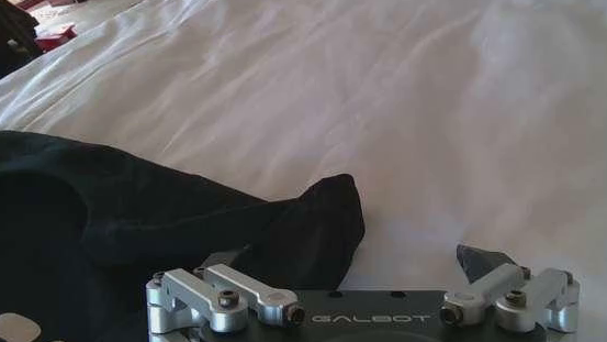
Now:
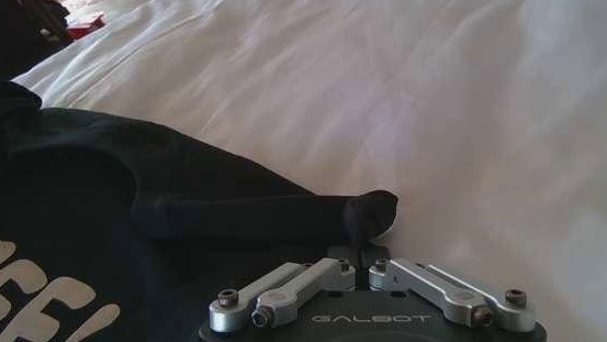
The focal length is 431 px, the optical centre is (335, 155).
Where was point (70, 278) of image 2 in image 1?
[14, 314]
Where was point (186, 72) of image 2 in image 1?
[147, 92]
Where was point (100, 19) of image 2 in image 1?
[71, 29]
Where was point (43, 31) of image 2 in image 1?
[11, 42]
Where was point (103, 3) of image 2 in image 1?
[74, 13]
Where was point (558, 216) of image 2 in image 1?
[502, 240]
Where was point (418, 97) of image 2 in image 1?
[374, 119]
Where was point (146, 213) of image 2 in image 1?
[96, 244]
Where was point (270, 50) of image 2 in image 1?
[232, 69]
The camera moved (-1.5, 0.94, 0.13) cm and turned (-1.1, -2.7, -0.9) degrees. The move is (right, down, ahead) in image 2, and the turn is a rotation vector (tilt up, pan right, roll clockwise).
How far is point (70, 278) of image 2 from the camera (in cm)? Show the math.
In image 1: (14, 314)
Lens distortion: small
Without the rotation = (14, 314) rotated by (1.1, 2.7, 0.9) degrees = (44, 295)
Shift in x = 44 - 70 = -26 px
Pixels from centre = 44 - 335 = -291 px
Depth = (focal length × move right - pixels from centre × move ahead) / shift = (431 × (-1.5) - (-291) × 0.13) / (-26) = (-646.5 - (-37.83)) / (-26) = -608.67 / (-26) = 23.4 cm
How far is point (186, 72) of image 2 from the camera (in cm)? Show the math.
In image 1: (147, 92)
Lens distortion: small
Without the rotation = (147, 92) rotated by (1.1, 2.7, 0.9) degrees = (171, 82)
Shift in x = 171 - 186 = -15 px
Pixels from centre = 171 - 335 = -164 px
Depth = (focal length × move right - pixels from centre × move ahead) / shift = (431 × (-1.5) - (-164) × 0.13) / (-15) = (-646.5 - (-21.32)) / (-15) = -625.18 / (-15) = 41.7 cm
